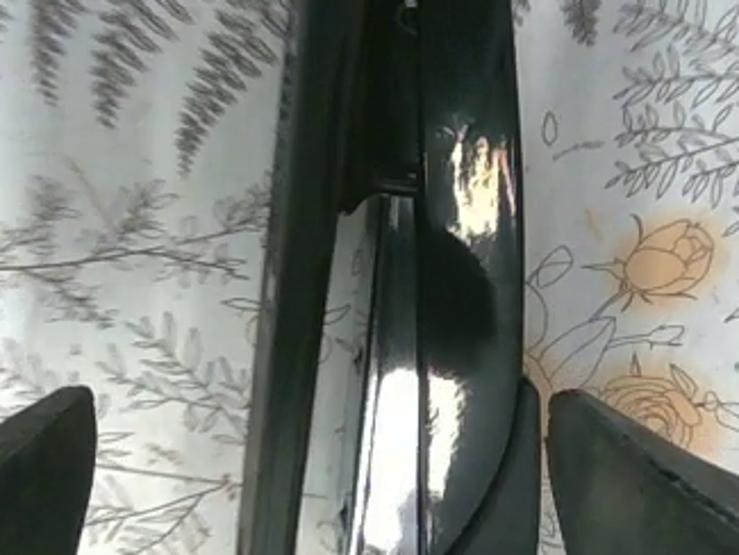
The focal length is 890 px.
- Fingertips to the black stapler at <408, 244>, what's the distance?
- approx. 3.5 cm
